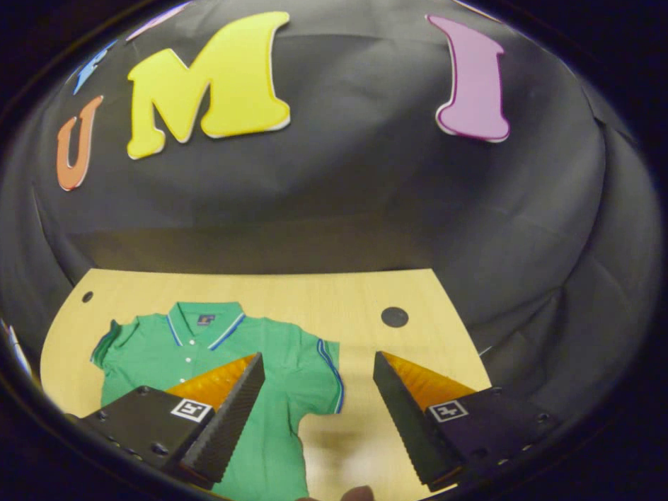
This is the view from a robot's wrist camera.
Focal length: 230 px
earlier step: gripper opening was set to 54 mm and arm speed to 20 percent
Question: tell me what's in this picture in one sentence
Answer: a gripper with two jaws is over a green polo shirt laid out on a light wooden table, with big colorful letters on a black backdrop behind it.

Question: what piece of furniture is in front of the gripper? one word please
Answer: table

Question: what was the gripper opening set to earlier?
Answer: 54 mm

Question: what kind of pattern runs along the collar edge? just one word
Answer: stripes

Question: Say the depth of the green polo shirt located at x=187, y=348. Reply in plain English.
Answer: Maybe 0.314 metres.

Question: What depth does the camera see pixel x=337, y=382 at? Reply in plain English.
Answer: 0.294 metres.

